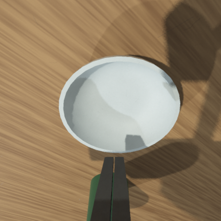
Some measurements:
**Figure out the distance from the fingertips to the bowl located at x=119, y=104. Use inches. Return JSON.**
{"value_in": 1.9}

